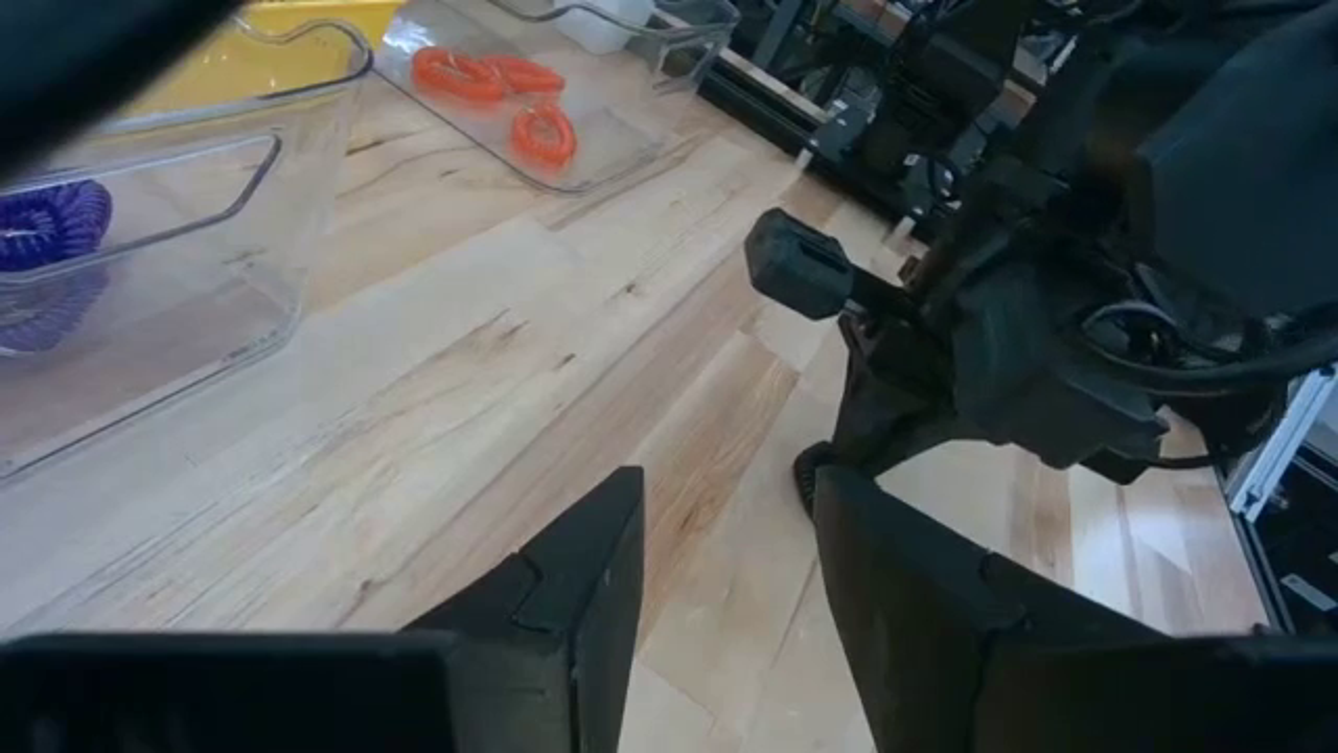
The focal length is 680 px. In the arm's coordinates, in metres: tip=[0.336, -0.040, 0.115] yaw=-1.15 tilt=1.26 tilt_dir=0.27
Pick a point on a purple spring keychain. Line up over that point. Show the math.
Purple spring keychain: pixel (53, 218)
Where the gripper would land: below the picture
Gap right in the picture ≈ -0.190 m
Gap up in the picture ≈ 0.132 m
Picture right, in the arm's axes = (cos(yaw), sin(yaw)) = (cos(-1.15), sin(-1.15)) = (0.408, -0.913)
Picture up, in the arm's axes = (-sin(yaw), cos(yaw)) = (0.913, 0.408)
Move = gap right × picture right + gap up × picture up = -0.190 × (0.408, -0.913) + 0.132 × (0.913, 0.408) = (0.043, 0.227) m
New position = tip + move = (0.336, -0.040) + (0.043, 0.227) = (0.379, 0.187) m
Distance to move = √(0.043² + 0.227²) = 0.231 m
Lined up to begin with (within 0.02 m)? 0.231 ≥ 0.02, so no
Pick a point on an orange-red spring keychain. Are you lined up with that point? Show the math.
Orange-red spring keychain: pixel (540, 126)
Where the gripper would land: below the picture
Gap right in the picture ≈ -0.061 m
Gap up in the picture ≈ 0.379 m
Picture right, in the arm's axes = (cos(yaw), sin(yaw)) = (cos(-1.15), sin(-1.15)) = (0.408, -0.913)
Picture up, in the arm's axes = (-sin(yaw), cos(yaw)) = (0.913, 0.408)
Move = gap right × picture right + gap up × picture up = -0.061 × (0.408, -0.913) + 0.379 × (0.913, 0.408) = (0.321, 0.210) m
New position = tip + move = (0.336, -0.040) + (0.321, 0.210) = (0.657, 0.170) m
Distance to move = √(0.321² + 0.210²) = 0.384 m
Lined up (within 0.02 m)? 0.384 ≥ 0.02, so no
